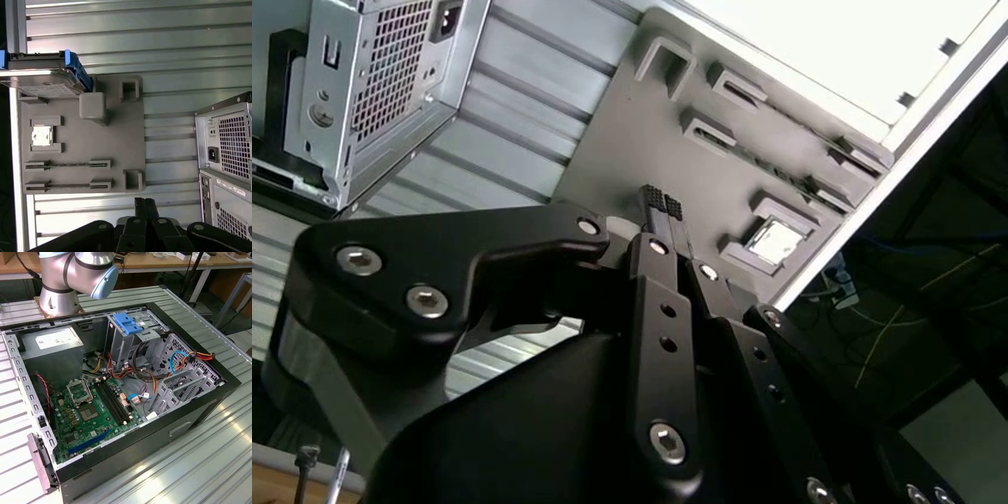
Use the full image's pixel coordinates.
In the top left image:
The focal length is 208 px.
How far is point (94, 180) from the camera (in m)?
0.355
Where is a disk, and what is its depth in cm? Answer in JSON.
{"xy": [38, 76], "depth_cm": 23.4}
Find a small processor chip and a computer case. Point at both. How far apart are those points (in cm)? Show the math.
Small processor chip: pixel (42, 135), depth ≈ 35.5 cm
Computer case: pixel (232, 153), depth ≈ 27.5 cm
Offset in the image plane ≈ 28.6 cm
Depth offset = 35.5 - 27.5 = 8.0 cm
Total distance = √(offset in the image plane² + depth offset²) = √(28.6² + 8.0²) = 29.7 cm
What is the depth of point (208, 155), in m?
0.351
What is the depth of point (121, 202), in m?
0.371
